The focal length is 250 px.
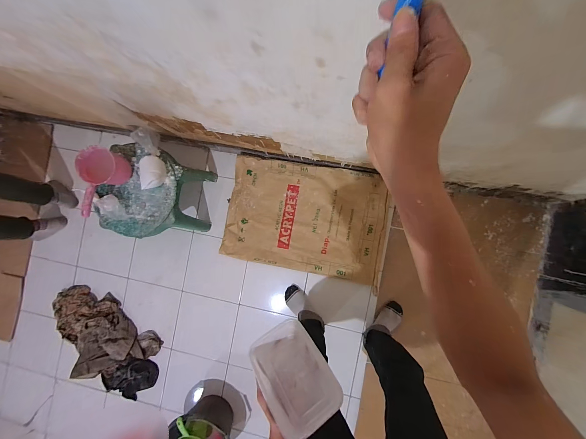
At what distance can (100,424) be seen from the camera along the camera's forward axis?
1.365 metres

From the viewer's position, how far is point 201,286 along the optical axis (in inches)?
50.62

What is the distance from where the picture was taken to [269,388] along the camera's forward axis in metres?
0.449

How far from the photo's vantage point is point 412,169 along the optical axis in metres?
0.195

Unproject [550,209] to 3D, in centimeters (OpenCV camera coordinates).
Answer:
(112.2, -4.5, 108.2)

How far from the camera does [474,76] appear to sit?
0.396 meters

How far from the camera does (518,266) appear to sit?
3.602ft

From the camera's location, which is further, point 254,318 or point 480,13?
point 254,318

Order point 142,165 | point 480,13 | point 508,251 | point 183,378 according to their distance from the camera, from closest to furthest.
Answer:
point 480,13
point 142,165
point 508,251
point 183,378

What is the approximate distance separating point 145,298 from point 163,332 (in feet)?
0.643

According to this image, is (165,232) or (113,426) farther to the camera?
(113,426)

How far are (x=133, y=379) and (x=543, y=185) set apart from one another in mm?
2007

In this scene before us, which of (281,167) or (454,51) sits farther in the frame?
(281,167)

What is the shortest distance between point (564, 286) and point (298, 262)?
106.5 centimetres

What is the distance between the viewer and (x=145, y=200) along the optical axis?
1024 millimetres

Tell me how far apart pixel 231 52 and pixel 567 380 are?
1501 mm

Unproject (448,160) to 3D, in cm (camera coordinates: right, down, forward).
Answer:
(47.4, -17.8, 75.4)

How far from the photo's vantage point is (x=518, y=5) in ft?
0.883

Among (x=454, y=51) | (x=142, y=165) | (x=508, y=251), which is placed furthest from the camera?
(x=508, y=251)

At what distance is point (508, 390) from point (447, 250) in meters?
0.150

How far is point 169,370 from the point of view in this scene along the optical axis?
50.72 inches

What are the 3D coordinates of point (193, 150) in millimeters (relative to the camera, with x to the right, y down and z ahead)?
(-507, -356, 1270)

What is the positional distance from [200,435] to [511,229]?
5.600ft
